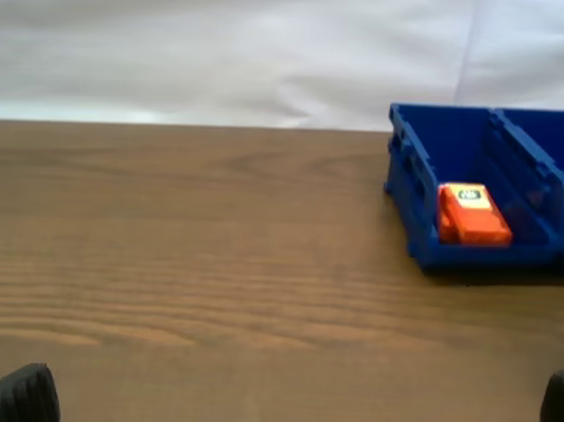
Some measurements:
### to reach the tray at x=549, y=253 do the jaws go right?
Yep

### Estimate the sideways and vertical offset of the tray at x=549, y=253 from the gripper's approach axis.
It's 6.8 inches to the right and 4.5 inches down in the gripper's frame.

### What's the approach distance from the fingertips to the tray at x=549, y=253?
10.0 inches from the fingertips.

